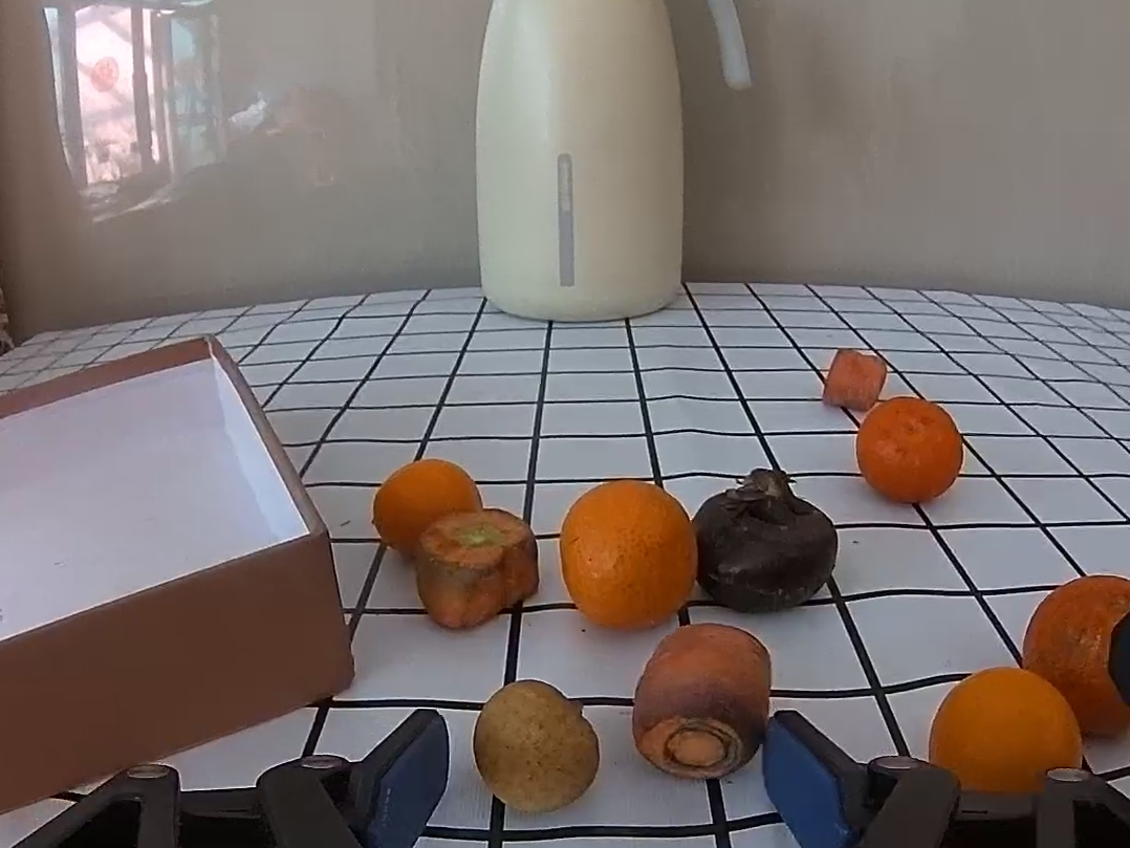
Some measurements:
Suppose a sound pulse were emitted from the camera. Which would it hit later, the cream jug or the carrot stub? the cream jug
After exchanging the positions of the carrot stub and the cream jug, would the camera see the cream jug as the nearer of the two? yes
